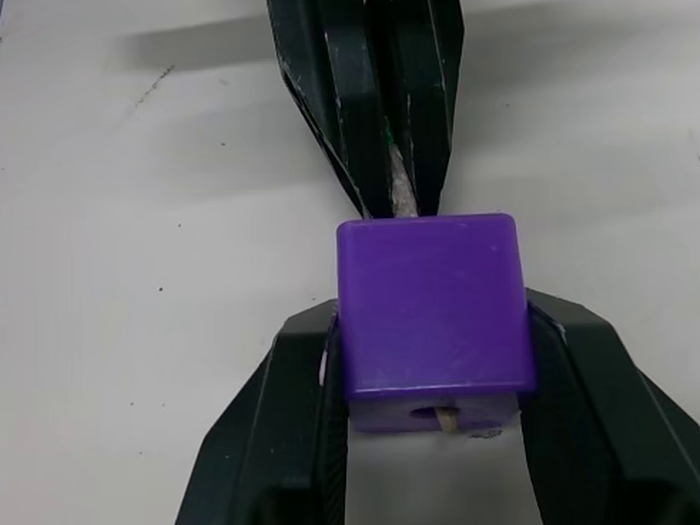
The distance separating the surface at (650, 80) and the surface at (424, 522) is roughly 120mm.
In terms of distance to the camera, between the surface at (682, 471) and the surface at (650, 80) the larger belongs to the surface at (650, 80).
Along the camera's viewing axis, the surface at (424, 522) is 92mm out.
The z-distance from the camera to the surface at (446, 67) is 105mm.
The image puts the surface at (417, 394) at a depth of 77mm.
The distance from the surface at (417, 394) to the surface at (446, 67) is 63mm.
